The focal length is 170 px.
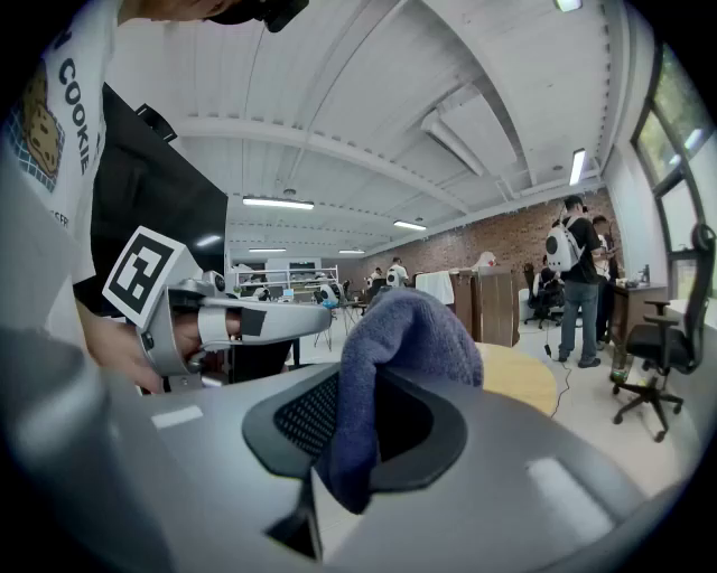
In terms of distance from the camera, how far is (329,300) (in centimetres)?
287.4

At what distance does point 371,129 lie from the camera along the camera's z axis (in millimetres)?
1638

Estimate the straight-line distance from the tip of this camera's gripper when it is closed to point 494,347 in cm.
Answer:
76.4

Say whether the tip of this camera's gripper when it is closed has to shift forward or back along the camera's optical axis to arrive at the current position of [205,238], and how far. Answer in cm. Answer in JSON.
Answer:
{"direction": "forward", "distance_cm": 61.6}

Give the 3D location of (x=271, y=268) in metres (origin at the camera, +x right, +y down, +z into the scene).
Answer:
(-2.884, -0.374, 5.063)

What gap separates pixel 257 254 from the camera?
4940 mm

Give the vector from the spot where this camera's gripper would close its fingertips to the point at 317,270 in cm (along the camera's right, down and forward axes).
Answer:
(-145.7, -37.0, 547.6)

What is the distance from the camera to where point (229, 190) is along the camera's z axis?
2.333 m

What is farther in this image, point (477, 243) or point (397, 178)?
point (477, 243)

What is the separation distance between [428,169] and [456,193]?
3.799ft

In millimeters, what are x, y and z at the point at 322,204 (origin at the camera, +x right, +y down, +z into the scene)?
(-839, -1634, 3416)

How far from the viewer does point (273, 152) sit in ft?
5.889

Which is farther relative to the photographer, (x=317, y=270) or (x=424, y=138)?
(x=317, y=270)

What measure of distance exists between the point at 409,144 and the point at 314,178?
1.578m

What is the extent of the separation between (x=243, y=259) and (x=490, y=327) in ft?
20.209

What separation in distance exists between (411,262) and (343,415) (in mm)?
5837

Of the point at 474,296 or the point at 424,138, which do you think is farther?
the point at 424,138

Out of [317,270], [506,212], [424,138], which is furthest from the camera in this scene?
[317,270]

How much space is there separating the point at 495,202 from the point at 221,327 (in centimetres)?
509.4

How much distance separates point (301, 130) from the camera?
152.8 centimetres

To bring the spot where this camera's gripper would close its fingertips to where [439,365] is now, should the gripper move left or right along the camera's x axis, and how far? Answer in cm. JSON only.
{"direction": "right", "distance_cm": 5.8}

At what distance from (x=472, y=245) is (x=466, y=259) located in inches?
15.05

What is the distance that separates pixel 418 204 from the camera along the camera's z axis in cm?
365.4

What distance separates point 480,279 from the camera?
3.827 ft

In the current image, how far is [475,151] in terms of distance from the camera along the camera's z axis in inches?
62.15

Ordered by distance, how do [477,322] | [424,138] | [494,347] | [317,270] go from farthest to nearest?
[317,270] → [424,138] → [477,322] → [494,347]

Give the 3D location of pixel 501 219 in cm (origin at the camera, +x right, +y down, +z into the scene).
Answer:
(334.7, -142.5, 319.9)
